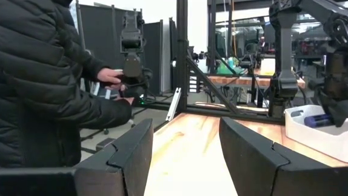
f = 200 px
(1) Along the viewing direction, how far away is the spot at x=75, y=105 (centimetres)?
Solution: Depth: 47.5 cm.
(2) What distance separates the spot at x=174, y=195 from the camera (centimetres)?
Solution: It's about 36.5 cm away.
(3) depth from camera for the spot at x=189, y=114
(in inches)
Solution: I'd estimate 32.7 in.
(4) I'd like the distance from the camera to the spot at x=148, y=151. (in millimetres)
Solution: Estimated at 90 mm.
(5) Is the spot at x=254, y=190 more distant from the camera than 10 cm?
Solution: No
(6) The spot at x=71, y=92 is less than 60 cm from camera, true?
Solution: Yes
